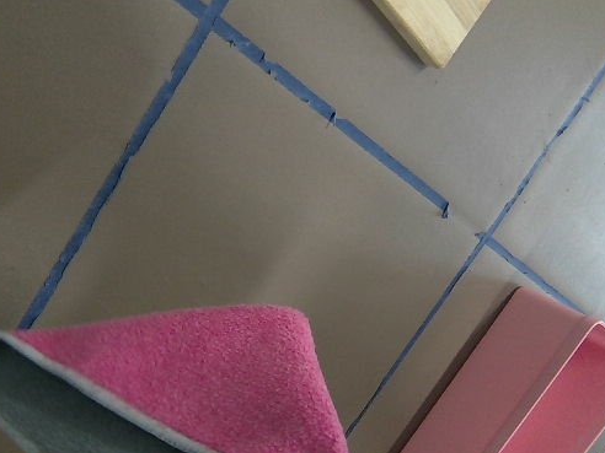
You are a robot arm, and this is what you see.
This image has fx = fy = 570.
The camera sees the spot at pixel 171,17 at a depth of 36 cm.
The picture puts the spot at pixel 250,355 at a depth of 23 cm.
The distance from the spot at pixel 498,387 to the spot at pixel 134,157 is 51 cm.
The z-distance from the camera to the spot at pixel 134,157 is 38 cm.
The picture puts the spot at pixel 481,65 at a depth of 52 cm.
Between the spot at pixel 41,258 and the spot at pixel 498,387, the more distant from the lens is the spot at pixel 498,387.
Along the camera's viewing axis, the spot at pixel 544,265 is 72 cm out.
